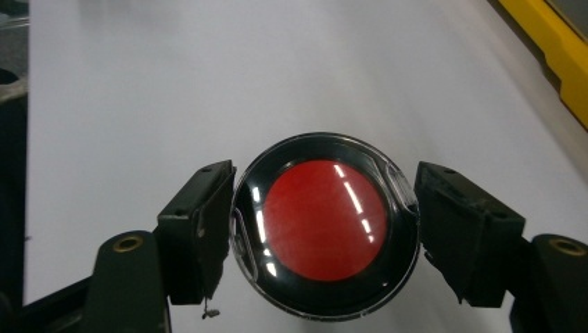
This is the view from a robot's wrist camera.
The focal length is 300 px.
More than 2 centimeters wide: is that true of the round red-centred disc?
yes

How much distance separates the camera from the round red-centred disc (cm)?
7.8 centimeters

